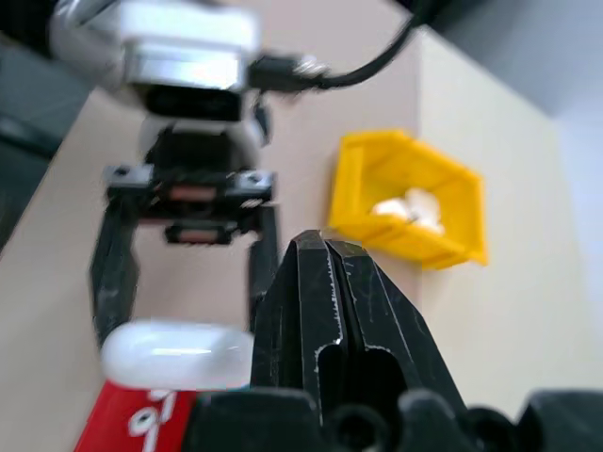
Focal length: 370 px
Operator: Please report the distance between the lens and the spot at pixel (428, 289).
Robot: Approximately 43.4 centimeters.
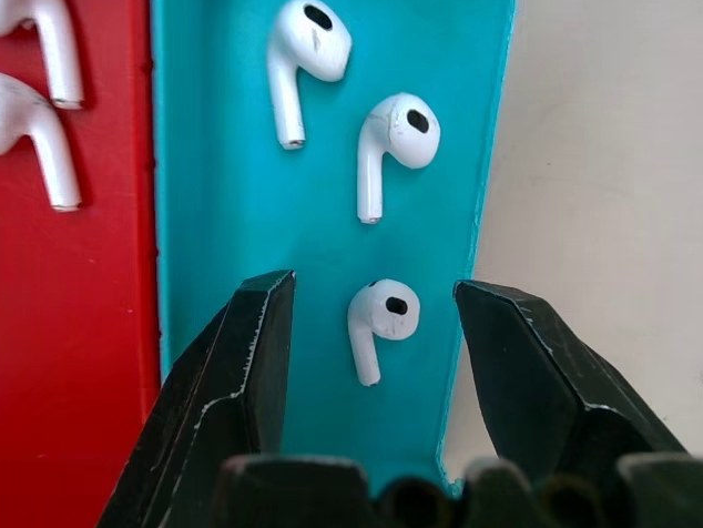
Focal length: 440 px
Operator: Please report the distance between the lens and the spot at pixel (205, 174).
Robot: Approximately 10.5 centimeters.
